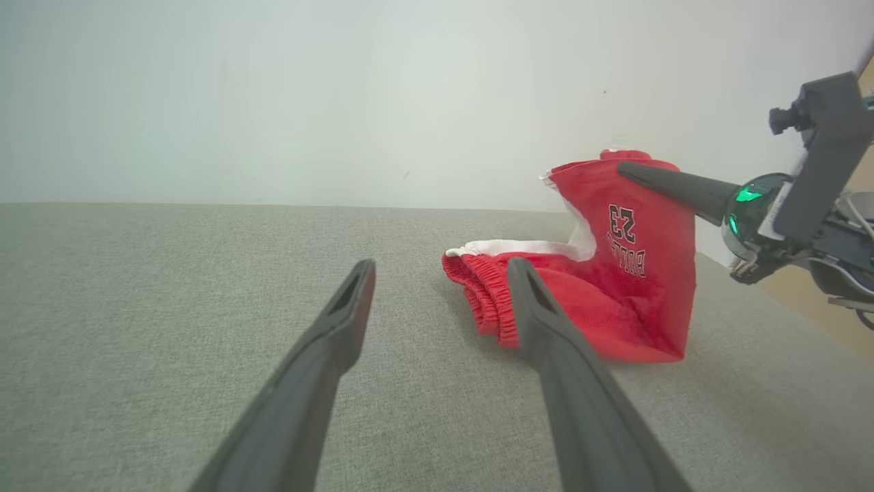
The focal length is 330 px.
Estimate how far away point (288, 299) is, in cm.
25.8
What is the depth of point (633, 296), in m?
0.301
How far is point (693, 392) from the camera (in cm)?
27.1
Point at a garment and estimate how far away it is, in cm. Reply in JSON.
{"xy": [617, 275], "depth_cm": 31.1}
